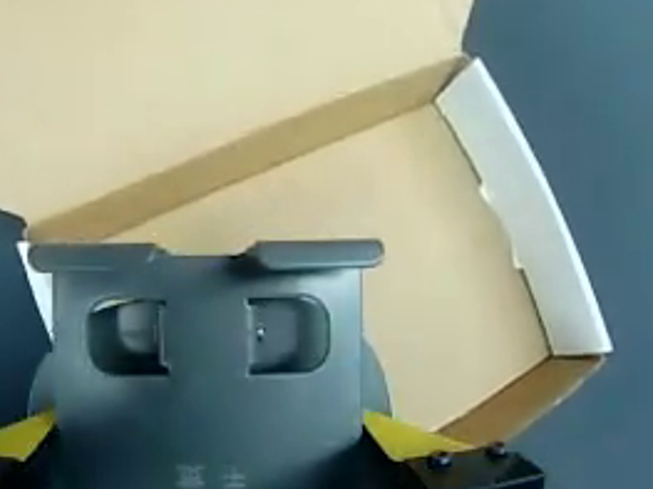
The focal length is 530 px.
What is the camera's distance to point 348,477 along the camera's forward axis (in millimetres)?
100

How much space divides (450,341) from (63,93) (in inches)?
7.67

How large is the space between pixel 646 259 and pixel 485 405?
0.144m

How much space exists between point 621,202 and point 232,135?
23.2 centimetres

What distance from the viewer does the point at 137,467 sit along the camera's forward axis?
9.1 cm

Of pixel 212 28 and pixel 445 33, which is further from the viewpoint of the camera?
pixel 445 33

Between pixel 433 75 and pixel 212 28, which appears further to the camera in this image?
pixel 433 75

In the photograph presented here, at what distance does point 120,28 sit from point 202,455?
0.493 feet

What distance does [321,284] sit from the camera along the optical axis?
4.02 inches

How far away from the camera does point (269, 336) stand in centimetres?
10.1

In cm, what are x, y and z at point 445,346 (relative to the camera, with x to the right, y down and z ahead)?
(5.6, 4.7, 23.7)

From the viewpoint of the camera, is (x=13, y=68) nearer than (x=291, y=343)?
No

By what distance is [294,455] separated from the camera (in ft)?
0.321

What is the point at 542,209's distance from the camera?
8.83 inches

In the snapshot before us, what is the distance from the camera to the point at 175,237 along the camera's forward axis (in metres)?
0.217

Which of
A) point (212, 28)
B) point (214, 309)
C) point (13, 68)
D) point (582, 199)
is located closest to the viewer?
point (214, 309)

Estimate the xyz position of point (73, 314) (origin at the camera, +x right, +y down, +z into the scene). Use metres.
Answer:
(-0.049, 0.014, 0.093)

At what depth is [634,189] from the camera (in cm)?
28.2

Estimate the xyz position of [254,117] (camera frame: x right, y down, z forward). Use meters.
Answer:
(-0.026, -0.048, 0.194)

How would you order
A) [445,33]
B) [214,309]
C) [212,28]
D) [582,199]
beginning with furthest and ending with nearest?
[582,199] → [445,33] → [212,28] → [214,309]

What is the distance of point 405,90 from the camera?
0.749 feet

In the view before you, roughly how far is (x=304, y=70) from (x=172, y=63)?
52 mm

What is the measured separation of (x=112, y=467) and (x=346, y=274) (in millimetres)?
60
